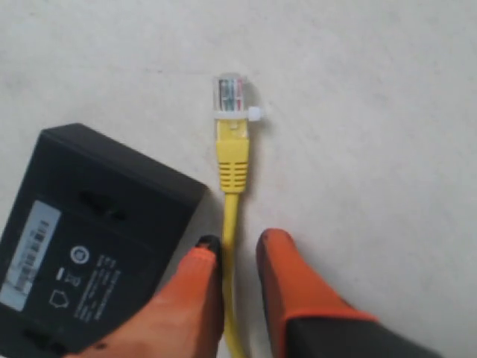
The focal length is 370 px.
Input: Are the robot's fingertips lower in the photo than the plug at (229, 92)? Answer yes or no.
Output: Yes.
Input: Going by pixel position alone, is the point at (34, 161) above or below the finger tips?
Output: Above.
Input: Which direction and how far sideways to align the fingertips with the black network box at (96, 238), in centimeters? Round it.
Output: left: 5
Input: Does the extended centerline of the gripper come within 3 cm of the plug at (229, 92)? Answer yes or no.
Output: No.
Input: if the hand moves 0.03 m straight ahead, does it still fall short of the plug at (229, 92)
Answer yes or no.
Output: No.
